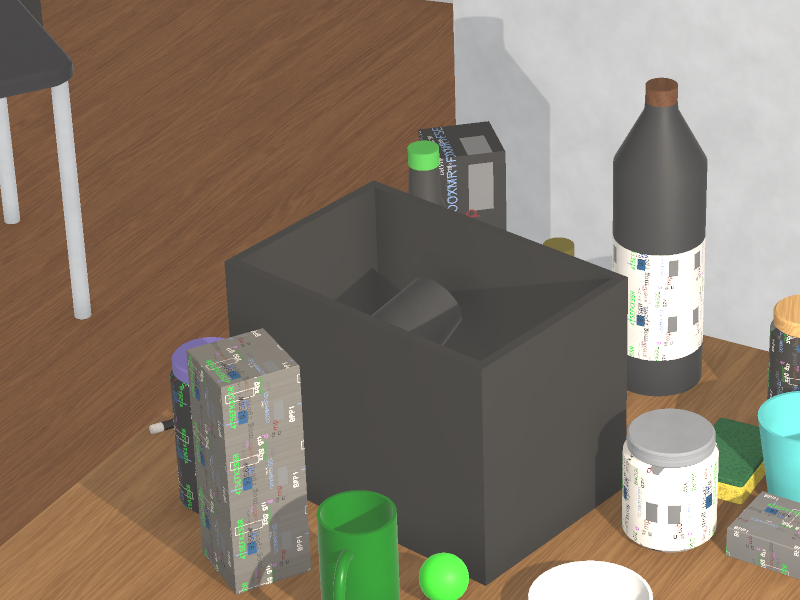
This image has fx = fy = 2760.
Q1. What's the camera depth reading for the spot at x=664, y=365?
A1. about 2.65m

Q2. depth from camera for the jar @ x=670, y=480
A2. about 2.39m

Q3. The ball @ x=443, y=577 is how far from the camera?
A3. about 2.36m

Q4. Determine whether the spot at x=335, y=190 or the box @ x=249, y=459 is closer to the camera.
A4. the box @ x=249, y=459

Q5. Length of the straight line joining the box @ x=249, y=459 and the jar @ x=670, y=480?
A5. about 0.37m

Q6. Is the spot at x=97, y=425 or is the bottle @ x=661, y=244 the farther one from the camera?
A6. the spot at x=97, y=425

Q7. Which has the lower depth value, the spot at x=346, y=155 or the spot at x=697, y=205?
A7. the spot at x=697, y=205

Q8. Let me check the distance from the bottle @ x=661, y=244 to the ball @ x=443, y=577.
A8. about 0.42m

